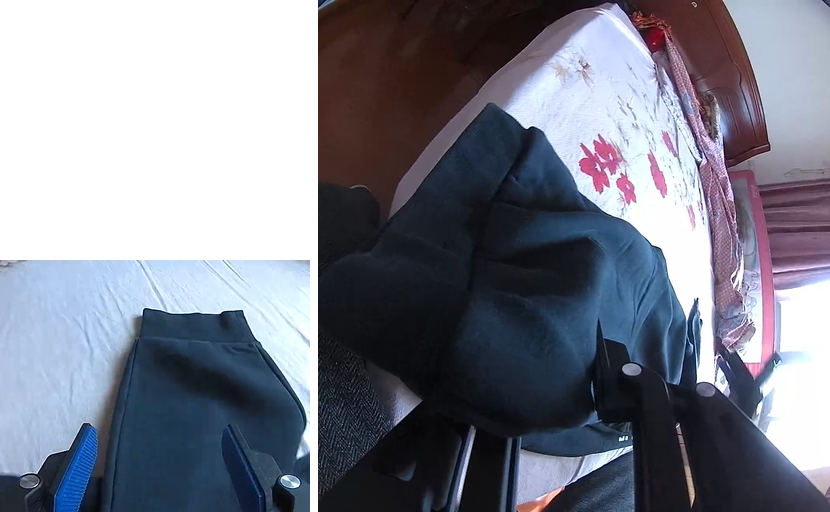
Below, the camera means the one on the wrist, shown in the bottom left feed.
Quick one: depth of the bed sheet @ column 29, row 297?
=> around 0.312 m
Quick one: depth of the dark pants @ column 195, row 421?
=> around 0.223 m
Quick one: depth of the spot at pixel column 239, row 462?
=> around 0.090 m
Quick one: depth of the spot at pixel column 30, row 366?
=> around 0.254 m
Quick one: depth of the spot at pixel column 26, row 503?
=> around 0.067 m
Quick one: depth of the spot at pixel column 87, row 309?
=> around 0.302 m
